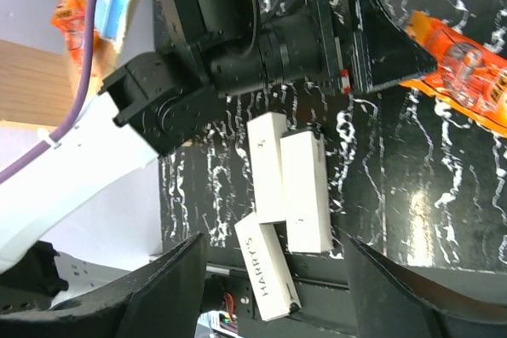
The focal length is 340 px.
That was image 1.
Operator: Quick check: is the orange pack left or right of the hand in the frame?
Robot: right
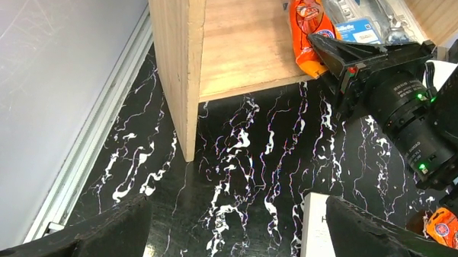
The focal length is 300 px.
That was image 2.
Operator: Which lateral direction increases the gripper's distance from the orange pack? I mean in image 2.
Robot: left
